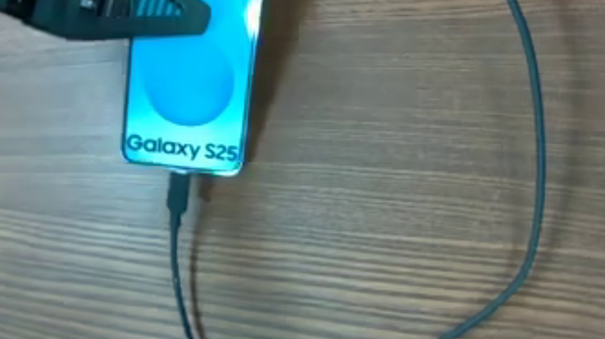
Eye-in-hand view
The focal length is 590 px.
[request] Of point <41, 174> and point <372, 215>, which one is farther from the camera?
[reply] point <41, 174>
[request] At what distance from the camera does point <354, 338> appear? Round it.
[reply] 31 centimetres
[request] Give the depth of point <456, 303> relative to the camera. Round it.
[reply] 29 centimetres
[request] Say which is more distant from the camera: point <35, 166> or point <596, 124>.
[reply] point <35, 166>
